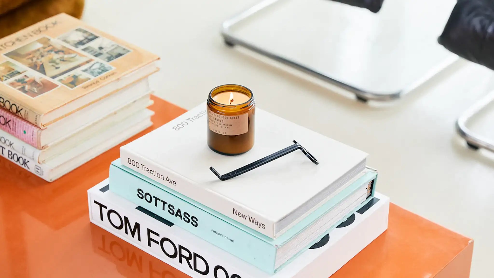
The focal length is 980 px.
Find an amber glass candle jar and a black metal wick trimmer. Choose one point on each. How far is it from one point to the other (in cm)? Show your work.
Amber glass candle jar: pixel (230, 120), depth ≈ 144.3 cm
Black metal wick trimmer: pixel (264, 162), depth ≈ 143.5 cm
Offset in the image plane ≈ 7.9 cm
Depth offset = 144.3 - 143.5 = 0.8 cm
Straight-line distance = √(offset in the image plane² + depth offset²) = √(7.9² + 0.8²) = 7.9 cm
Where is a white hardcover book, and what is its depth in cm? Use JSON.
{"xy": [254, 188], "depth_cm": 139.4}
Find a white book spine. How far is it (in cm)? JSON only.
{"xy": [197, 192], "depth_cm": 140.2}
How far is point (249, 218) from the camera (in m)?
1.361
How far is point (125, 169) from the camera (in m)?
1.485
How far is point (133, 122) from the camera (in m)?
1.770
